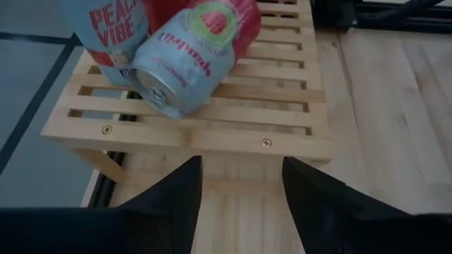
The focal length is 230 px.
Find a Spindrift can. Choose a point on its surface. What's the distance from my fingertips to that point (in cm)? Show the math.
Where the fingertips would meet: at (248, 169), depth ≈ 11.0 cm
Spindrift can: at (187, 56), depth ≈ 15.7 cm
Forward = object depth − fingertip depth = 15.7 − 11.0 = 4.7 cm
Right of the fingertips ≈ -3.8 cm
Down from the fingertips ≈ -6.9 cm
Straight-line distance = √(forward² + right² + down²) = √(4.7² + (-3.8)² + (-6.9)²) = 9.2 cm
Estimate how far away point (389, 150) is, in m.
0.38
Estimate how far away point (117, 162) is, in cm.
34.4
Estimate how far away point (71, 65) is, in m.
1.60
